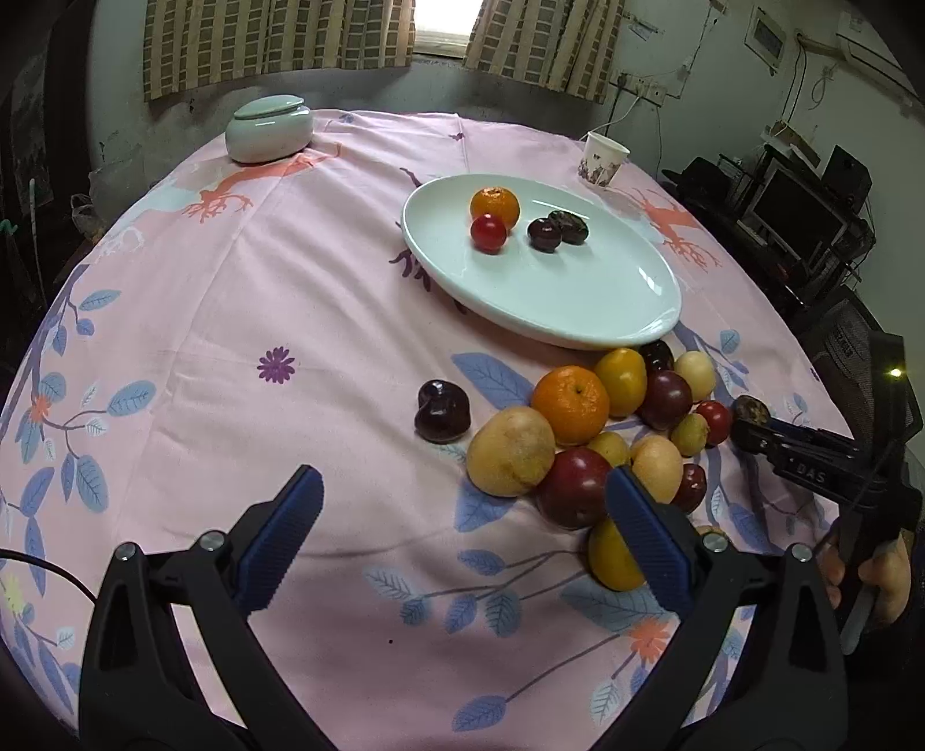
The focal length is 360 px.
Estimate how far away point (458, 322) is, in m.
0.24
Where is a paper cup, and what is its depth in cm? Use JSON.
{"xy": [603, 159], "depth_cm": 44.0}
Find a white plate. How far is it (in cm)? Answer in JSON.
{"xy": [550, 289], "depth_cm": 27.8}
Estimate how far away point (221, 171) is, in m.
0.36
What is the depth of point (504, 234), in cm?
28.5
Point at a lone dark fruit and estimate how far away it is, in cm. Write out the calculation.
Position in the image: (443, 411)
Opposite edges: (439, 444), (448, 381)
Size in pixels = √((448 − 439)² + (444 − 381)²) = 64 px
Actual size ≈ 3.3 cm
Depth = focal length × actual size / size in pixels = 360 × 3.3 / 64 = 18.6 cm
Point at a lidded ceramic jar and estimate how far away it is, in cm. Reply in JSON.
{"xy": [269, 129], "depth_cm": 35.0}
